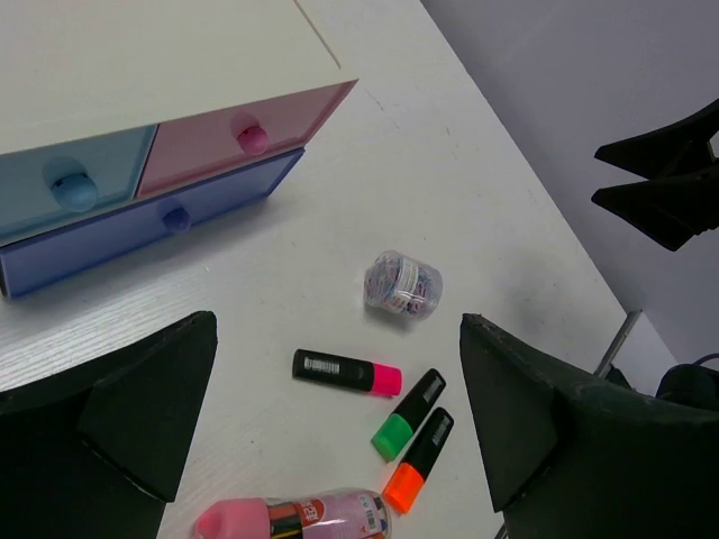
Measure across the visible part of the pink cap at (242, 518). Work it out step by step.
True span ≈ 4.6 cm
Edge pixels: (198, 518), (269, 518)
Span in the image = 269 - 198 = 71 px
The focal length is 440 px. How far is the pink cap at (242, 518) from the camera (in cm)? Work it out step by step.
Depth = focal length * true span / span in the image = 440 * 4.6 / 71 = 28.5 cm
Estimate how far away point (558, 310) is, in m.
0.632
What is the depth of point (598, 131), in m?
0.709
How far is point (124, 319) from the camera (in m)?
0.317
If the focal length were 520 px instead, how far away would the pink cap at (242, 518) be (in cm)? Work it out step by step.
Depth = focal length * true span / span in the image = 520 * 4.6 / 71 = 33.7 cm
